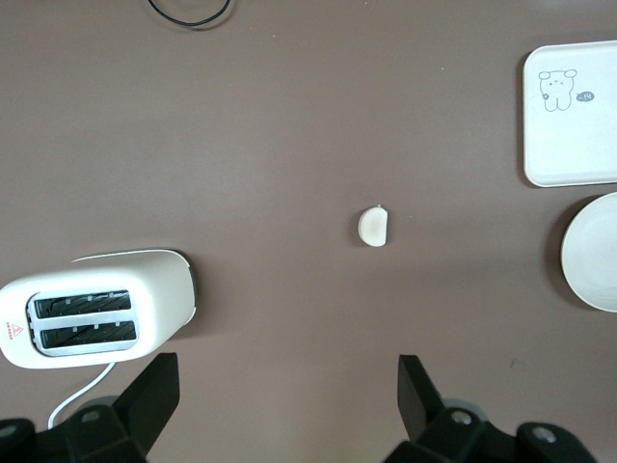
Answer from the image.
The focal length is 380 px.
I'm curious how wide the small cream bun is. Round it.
5 cm
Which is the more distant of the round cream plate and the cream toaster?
The round cream plate
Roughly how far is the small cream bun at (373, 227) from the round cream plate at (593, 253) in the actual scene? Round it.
38 cm
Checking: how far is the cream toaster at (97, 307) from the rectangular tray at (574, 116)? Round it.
78 cm
